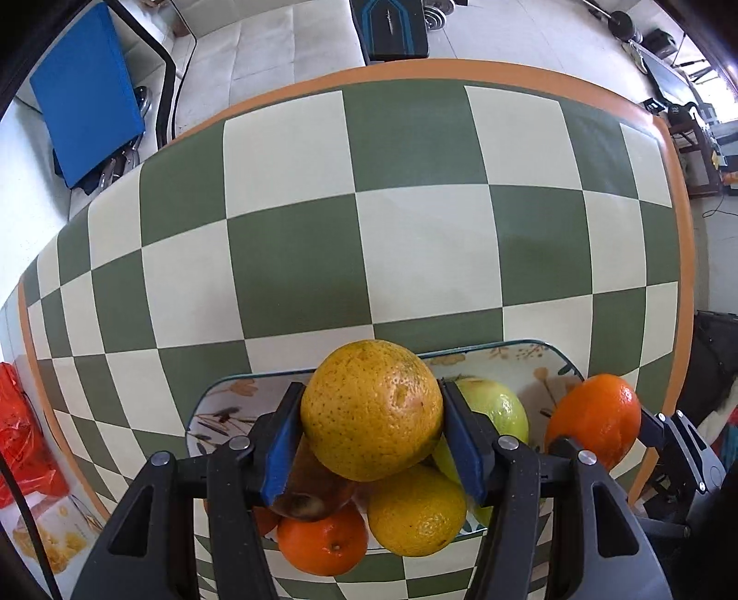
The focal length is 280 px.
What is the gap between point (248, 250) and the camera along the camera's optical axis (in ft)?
0.50

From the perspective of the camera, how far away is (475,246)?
5.96 inches

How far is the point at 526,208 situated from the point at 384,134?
0.10 metres

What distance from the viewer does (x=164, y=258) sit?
5.96 inches

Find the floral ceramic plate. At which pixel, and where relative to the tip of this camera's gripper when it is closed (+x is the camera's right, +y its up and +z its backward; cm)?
(531, 358), offset (9.0, 1.0, -0.9)

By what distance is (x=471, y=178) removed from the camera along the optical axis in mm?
144

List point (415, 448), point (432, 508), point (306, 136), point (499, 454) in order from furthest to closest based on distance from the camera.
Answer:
point (306, 136) → point (432, 508) → point (415, 448) → point (499, 454)

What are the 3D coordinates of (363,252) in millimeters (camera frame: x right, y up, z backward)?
(-4, 33, -152)

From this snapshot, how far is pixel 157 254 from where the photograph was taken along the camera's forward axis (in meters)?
0.15

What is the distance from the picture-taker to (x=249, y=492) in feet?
0.20

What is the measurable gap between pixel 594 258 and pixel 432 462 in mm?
174

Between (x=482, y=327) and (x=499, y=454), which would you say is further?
(x=482, y=327)

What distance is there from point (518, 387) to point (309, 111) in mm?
212

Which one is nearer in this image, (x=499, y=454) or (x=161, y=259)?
(x=499, y=454)

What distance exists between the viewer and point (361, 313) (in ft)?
0.52

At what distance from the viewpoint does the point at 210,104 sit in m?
0.38

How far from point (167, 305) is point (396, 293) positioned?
15.3 cm

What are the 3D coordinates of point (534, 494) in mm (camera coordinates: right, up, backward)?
(40, -44, -50)

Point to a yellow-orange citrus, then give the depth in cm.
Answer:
(371, 409), 8.6 cm
